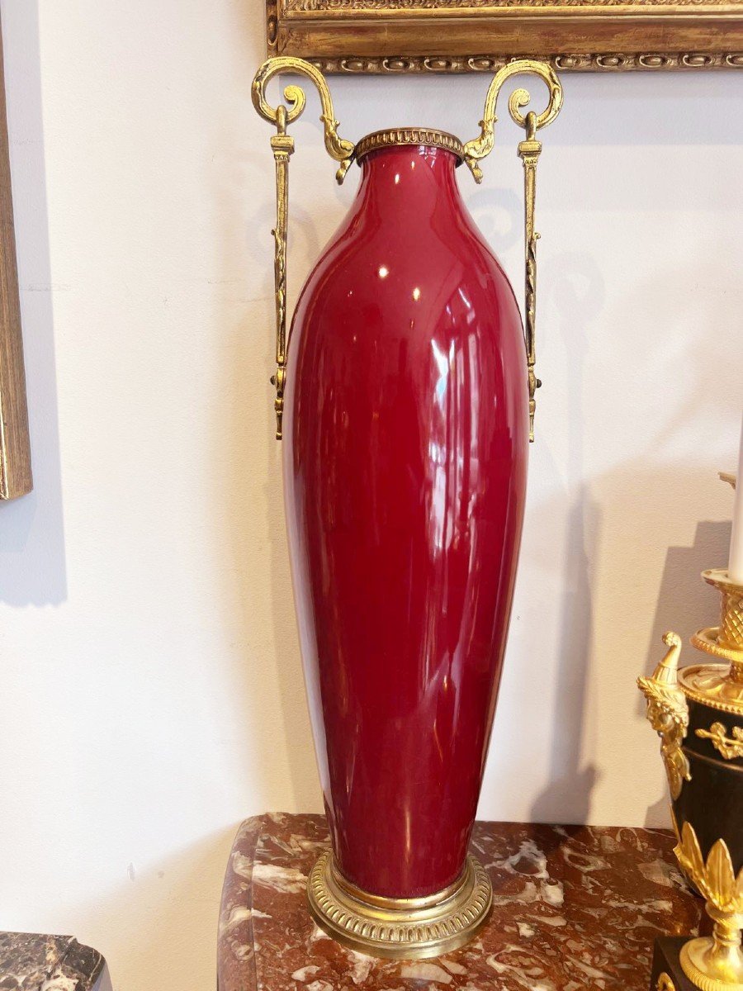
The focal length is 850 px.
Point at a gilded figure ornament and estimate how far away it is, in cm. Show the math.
Position in the image: (669, 713)
Edges: (663, 635), (677, 798)
Apparent size = √((677 − 663)² + (798 − 635)²) = 164 px
True size ≈ 11.0 cm
Distance from the camera = focal length × true size / apparent size = 850 × 11.0 / 164 = 57.0 cm
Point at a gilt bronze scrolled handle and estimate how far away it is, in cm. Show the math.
Position in the image: (530, 183)
Edges: (515, 61), (533, 439)
Apparent size = √((533 − 515)² + (439 − 61)²) = 378 px
True size ≈ 29.7 cm
Distance from the camera = focal length × true size / apparent size = 850 × 29.7 / 378 = 66.8 cm
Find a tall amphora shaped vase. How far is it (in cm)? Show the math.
Position in the image: (405, 515)
Edges: (398, 952), (412, 127)
Apparent size = √((412 − 398)² + (952 − 127)²) = 825 px
True size ≈ 59.5 cm
Distance from the camera = focal length × true size / apparent size = 850 × 59.5 / 825 = 61.3 cm
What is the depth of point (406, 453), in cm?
58.4
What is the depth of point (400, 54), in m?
0.74
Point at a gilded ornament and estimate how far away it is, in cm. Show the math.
Position in the image: (283, 180)
Edges: (277, 439), (298, 59)
Apparent size = √((298 − 277)² + (439 − 59)²) = 381 px
True size ≈ 30.2 cm
Distance from the camera = focal length × true size / apparent size = 850 × 30.2 / 381 = 67.4 cm
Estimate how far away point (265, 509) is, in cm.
81.8
